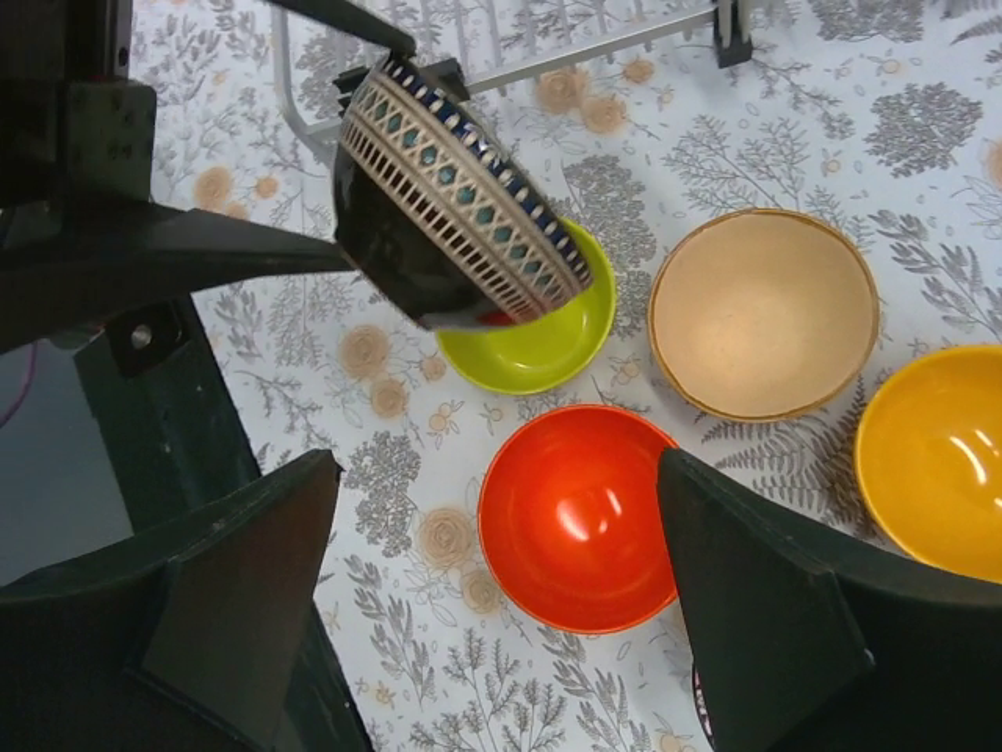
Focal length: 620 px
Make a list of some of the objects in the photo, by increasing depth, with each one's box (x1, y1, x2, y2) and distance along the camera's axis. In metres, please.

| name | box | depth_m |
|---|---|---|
| yellow bowl | [855, 346, 1002, 583] | 0.318 |
| red bowl | [478, 406, 676, 634] | 0.353 |
| beige bowl | [648, 210, 880, 421] | 0.365 |
| green bowl | [437, 219, 615, 395] | 0.401 |
| white wire dish rack | [272, 0, 770, 163] | 0.462 |

